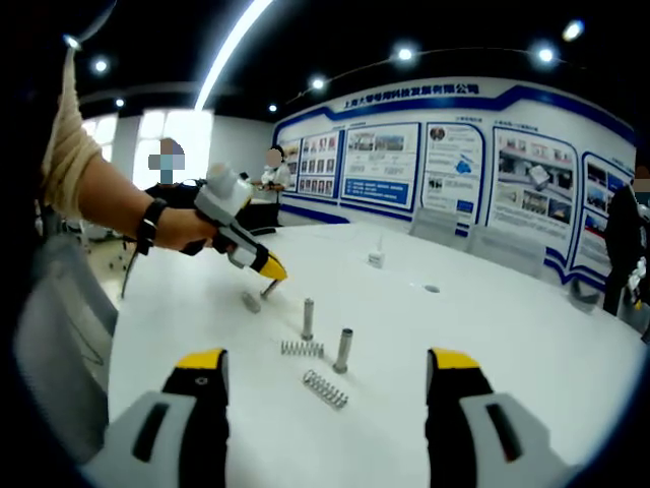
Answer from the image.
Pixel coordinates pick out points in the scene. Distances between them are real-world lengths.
Straight-line distance, the spot at (451, 162) to the spot at (478, 320): 201.8 cm.
The straight-line distance between the spot at (503, 259) and the spot at (238, 133) is 503.0 cm.
The distance separating the spot at (359, 177) and the spot at (234, 386) is roughly 284.7 cm.
The image puts the spot at (238, 133) at a depth of 394.0 cm.
As far as I can tell, the spot at (478, 320) is 31.7 cm from the camera.
